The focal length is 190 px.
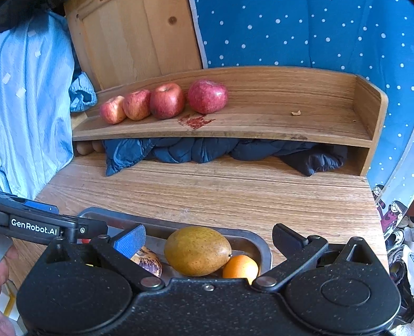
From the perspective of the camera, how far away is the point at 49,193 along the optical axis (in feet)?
1.202

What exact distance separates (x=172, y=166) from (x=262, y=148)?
161 millimetres

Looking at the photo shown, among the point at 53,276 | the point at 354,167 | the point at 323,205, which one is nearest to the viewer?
the point at 53,276

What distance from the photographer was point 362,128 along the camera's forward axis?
0.762ft

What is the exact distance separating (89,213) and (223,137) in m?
0.255

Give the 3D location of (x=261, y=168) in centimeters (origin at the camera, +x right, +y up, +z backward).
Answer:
(8.8, -0.1, -30.7)

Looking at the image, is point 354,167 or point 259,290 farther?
point 354,167

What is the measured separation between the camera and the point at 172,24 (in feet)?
0.973

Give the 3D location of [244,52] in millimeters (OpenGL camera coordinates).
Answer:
(65, 203, -299)

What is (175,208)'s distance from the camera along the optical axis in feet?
0.907

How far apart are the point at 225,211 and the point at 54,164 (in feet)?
1.573

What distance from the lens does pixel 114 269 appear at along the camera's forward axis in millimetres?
61

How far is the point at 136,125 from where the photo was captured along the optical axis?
0.368 metres

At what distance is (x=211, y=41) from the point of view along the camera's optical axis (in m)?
0.304

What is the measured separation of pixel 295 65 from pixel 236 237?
301 millimetres

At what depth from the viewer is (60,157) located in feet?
1.420

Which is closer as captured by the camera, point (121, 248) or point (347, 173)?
point (121, 248)

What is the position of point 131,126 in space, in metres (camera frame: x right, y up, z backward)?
(-0.149, 0.083, -0.367)

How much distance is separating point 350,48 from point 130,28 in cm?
43.1

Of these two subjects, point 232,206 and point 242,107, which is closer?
point 232,206

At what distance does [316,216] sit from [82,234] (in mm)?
259

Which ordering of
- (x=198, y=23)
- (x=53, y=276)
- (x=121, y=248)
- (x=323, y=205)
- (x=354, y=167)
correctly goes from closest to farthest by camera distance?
(x=53, y=276), (x=121, y=248), (x=323, y=205), (x=354, y=167), (x=198, y=23)

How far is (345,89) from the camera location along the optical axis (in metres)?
0.265
